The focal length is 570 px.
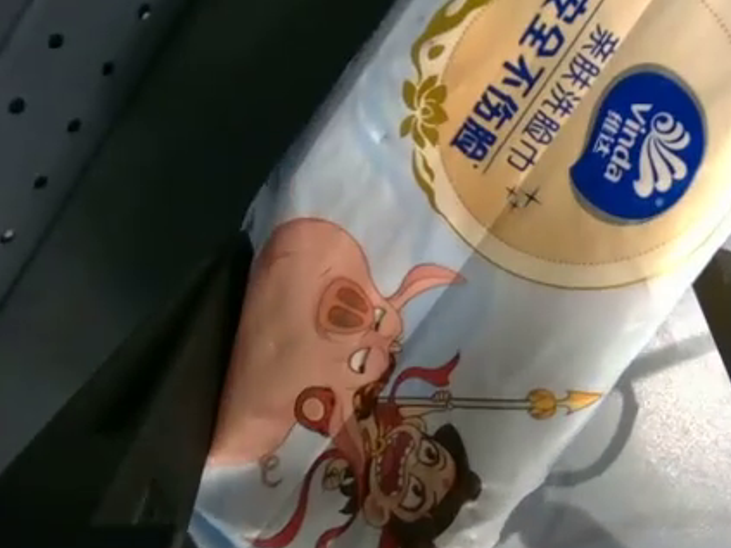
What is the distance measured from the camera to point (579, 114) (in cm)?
8.7

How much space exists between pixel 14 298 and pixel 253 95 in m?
0.14

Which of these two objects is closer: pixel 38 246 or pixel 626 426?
pixel 626 426

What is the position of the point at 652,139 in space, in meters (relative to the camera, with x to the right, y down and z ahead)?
(0.046, -0.021, 0.085)

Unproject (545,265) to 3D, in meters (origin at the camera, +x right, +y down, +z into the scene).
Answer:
(0.030, -0.001, 0.091)

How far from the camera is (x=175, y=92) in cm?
23.8

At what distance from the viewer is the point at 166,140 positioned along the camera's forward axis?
0.784ft

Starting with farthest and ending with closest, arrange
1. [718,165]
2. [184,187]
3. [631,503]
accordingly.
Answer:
[184,187] → [631,503] → [718,165]

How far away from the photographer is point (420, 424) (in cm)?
9.9

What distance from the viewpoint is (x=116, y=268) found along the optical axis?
0.25 meters

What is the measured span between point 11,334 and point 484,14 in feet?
0.82

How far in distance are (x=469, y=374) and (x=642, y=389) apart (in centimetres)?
11.9

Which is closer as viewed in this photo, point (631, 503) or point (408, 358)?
point (408, 358)

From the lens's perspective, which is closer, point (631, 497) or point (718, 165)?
point (718, 165)

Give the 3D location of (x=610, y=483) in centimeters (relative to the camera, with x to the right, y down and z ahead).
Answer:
(8.6, 7.3, 18.7)

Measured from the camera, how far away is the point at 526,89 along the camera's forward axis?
8.8 cm

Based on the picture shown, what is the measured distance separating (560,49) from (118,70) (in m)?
0.20

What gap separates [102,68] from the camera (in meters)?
0.23

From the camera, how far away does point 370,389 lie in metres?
0.10

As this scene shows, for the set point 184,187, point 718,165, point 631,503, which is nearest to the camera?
point 718,165

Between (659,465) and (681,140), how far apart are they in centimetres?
14.0

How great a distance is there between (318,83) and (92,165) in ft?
0.33

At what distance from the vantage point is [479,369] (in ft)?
0.31
